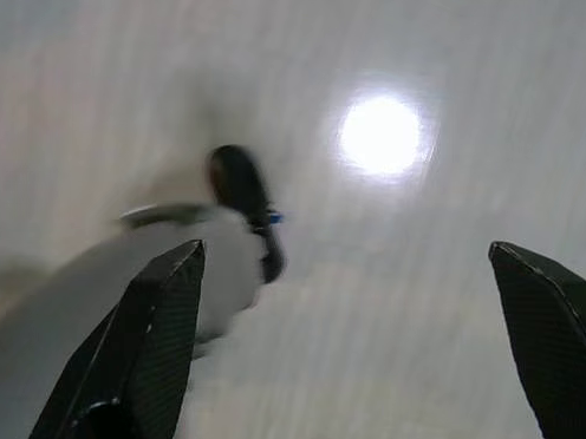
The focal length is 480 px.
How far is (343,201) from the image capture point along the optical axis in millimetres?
639

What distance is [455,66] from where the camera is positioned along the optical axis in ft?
1.984

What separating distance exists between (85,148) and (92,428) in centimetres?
64.8

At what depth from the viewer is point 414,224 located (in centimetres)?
64.0

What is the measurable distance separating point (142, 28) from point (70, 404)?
63.9cm

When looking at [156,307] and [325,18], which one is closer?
[156,307]

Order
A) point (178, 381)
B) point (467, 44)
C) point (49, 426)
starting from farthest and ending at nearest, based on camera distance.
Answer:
point (467, 44), point (178, 381), point (49, 426)

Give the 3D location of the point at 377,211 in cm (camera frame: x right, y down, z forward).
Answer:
(11.4, -1.1, 64.0)

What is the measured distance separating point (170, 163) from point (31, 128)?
20.3 cm

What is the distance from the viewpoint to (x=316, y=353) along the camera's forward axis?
26.74 inches

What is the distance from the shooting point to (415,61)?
608mm

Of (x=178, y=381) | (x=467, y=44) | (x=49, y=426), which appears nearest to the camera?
(x=49, y=426)

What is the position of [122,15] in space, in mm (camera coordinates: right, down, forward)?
(-225, -269, 622)

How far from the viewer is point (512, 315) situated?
4.05 inches

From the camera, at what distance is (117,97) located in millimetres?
636

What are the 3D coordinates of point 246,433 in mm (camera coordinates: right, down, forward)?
(-66, 307, 703)

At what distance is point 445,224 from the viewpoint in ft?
2.089

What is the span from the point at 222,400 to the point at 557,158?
22.34 inches

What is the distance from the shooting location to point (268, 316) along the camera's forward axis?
0.675 meters

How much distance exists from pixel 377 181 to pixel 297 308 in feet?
0.683

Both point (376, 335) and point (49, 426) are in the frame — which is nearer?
point (49, 426)

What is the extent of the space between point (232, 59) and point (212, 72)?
0.103 ft

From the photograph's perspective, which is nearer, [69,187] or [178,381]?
[178,381]
